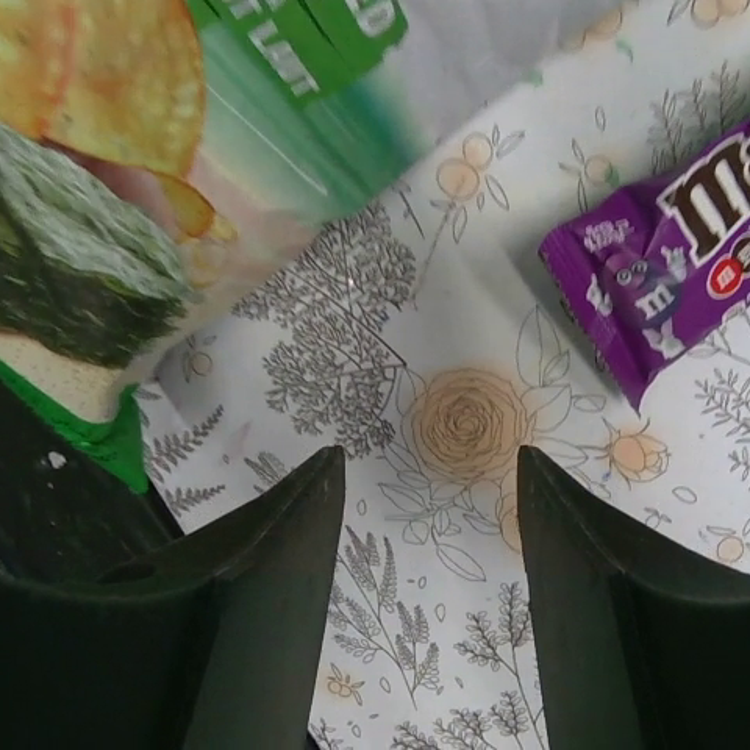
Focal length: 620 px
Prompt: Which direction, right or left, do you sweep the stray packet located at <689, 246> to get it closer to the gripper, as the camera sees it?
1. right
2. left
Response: 2

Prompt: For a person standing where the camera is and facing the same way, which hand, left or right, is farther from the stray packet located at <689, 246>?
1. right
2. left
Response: 2

